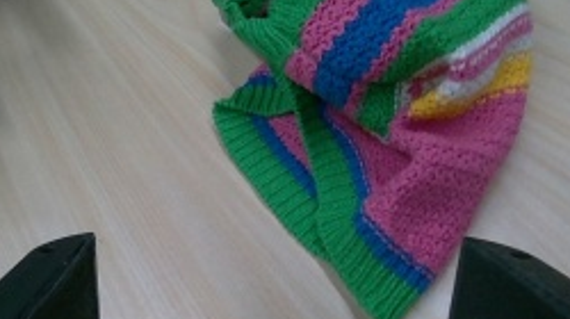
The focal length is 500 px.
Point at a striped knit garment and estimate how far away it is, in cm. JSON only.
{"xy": [368, 124], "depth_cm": 19.1}
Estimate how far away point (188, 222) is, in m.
0.22
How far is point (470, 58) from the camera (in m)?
0.16
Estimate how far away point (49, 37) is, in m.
0.31
